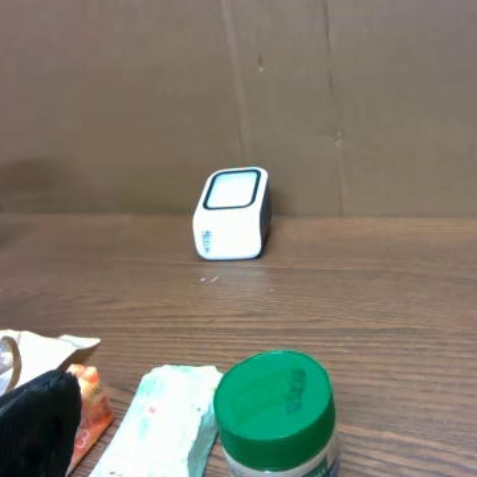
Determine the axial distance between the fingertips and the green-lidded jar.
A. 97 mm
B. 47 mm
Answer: A
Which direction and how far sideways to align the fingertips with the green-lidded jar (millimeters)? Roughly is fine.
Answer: Left by 7 mm
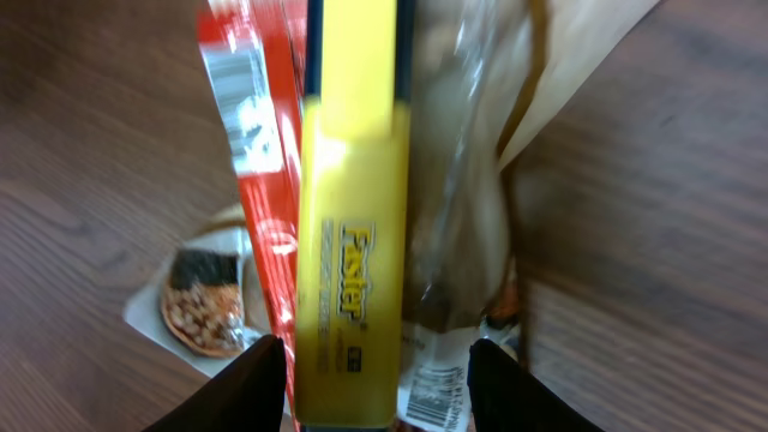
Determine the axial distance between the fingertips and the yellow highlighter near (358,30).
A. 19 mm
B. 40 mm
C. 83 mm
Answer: A
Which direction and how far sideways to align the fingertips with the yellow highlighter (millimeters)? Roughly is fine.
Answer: Left by 5 mm
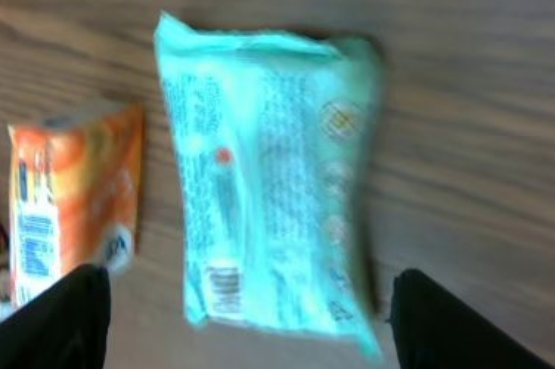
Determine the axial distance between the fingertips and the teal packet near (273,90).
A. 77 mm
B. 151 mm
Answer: A
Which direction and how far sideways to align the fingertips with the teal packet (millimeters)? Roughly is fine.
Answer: Right by 6 mm
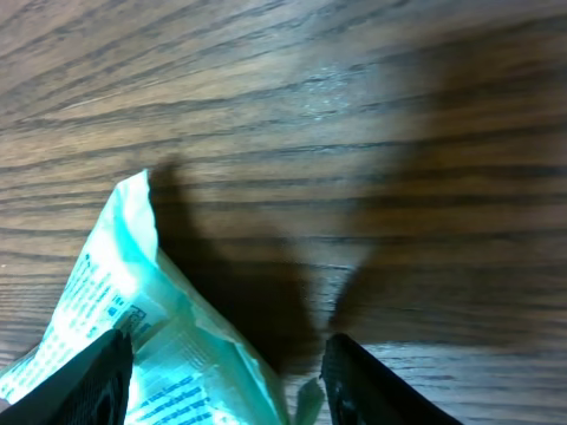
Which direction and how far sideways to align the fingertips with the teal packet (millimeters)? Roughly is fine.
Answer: Left by 6 mm
